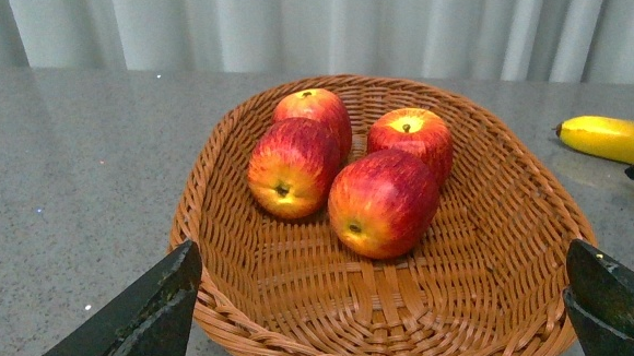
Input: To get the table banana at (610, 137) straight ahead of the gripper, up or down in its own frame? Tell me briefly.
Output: Move the gripper down.
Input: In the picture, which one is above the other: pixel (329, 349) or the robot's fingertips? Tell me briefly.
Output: In the picture, the robot's fingertips are above pixel (329, 349).
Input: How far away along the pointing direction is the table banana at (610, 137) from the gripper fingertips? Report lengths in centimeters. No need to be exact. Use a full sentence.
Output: For the fingertips to be even with the table banana at (610, 137), the arm must advance 31 cm.
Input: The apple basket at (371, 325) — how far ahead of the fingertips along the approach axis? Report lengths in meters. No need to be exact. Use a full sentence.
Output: Looking down the gripper's axis, the fingertips are behind the apple basket at (371, 325) by 0.09 m.
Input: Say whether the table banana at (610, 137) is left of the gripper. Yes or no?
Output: No
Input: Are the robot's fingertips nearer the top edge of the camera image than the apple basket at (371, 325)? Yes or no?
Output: Yes.
